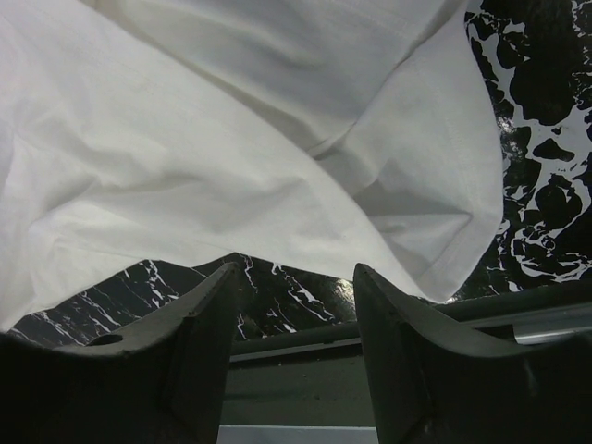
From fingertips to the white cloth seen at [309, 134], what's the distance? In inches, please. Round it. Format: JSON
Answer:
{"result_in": 3}
